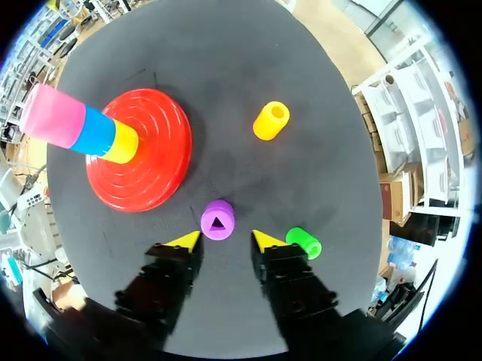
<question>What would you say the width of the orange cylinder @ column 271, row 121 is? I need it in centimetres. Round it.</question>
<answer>Looks like 3 cm.</answer>
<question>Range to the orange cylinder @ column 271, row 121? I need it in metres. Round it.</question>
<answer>0.15 m or so.</answer>
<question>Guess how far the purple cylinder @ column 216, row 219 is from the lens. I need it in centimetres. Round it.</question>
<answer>Roughly 15 cm.</answer>
